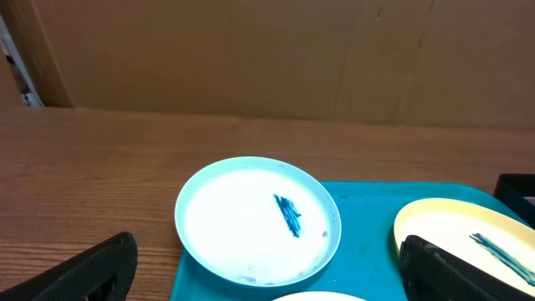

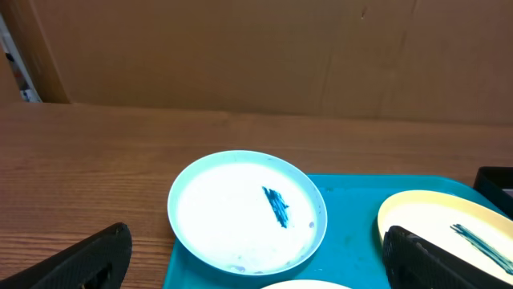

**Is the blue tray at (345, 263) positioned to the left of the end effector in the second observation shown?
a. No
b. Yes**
a

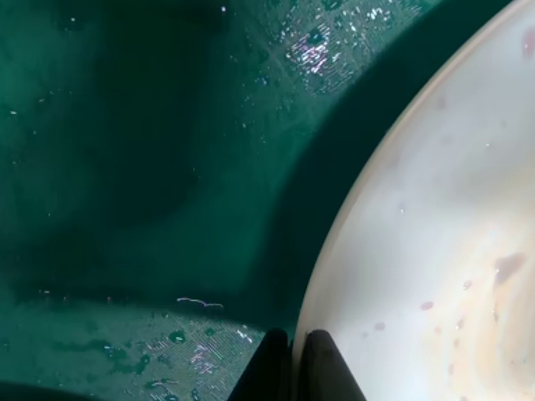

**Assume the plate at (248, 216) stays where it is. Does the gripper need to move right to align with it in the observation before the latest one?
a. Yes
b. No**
b

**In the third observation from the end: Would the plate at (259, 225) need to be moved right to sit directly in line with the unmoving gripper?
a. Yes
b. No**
a

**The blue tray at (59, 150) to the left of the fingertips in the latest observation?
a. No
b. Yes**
b

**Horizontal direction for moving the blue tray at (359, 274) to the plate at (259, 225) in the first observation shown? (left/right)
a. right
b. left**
b

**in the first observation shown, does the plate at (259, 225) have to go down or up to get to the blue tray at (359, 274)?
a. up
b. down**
b

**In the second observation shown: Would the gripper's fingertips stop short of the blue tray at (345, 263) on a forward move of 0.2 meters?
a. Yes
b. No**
b

